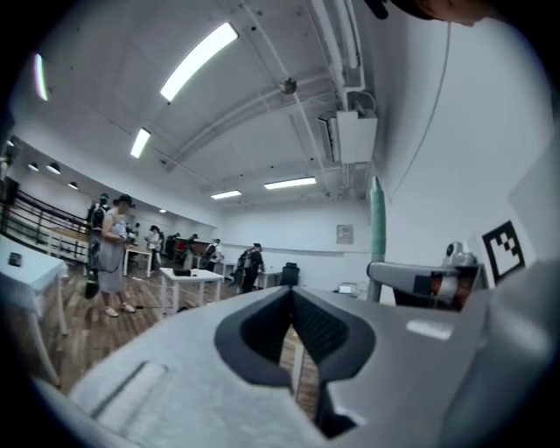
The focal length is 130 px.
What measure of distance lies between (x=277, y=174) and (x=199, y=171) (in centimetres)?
253.0

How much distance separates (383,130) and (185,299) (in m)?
4.76

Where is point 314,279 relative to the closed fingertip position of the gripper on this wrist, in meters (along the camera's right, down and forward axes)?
(0.788, 1.596, 3.414)

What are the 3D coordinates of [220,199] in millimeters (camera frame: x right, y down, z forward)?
(-2689, -879, 4979)

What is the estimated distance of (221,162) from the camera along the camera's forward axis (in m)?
3.18

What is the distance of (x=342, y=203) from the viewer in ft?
12.06

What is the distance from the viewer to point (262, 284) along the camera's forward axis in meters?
4.13

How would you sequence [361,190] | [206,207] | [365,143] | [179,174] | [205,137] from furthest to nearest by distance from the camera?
1. [206,207]
2. [179,174]
3. [361,190]
4. [205,137]
5. [365,143]

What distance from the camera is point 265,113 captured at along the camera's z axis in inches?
69.72

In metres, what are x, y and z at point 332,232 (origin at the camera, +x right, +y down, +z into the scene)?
(1.285, 0.304, 3.605)

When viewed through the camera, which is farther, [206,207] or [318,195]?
[206,207]

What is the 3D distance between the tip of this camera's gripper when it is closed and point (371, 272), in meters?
0.11

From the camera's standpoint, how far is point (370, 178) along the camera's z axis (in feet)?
8.40

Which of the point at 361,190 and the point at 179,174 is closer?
the point at 361,190

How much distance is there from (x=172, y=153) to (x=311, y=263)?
16.715ft

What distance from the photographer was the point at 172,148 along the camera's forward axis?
2611mm

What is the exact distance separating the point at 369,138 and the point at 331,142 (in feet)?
1.84

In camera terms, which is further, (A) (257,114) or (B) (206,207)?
(B) (206,207)

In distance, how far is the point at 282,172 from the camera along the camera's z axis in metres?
3.42

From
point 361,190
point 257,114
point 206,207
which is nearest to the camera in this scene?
point 257,114

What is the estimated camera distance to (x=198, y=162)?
10.362ft

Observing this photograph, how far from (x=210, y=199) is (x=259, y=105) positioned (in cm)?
414.1

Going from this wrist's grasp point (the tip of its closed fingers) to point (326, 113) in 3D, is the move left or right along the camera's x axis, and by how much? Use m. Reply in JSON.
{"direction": "right", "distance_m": 0.534}

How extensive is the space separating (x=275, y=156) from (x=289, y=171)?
0.60 metres

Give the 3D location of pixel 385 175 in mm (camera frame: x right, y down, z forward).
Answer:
(1643, -769, 1830)

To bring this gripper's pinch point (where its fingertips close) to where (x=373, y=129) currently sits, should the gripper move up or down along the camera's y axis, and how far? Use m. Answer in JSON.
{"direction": "up", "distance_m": 1.253}

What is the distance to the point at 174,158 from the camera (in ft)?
9.48
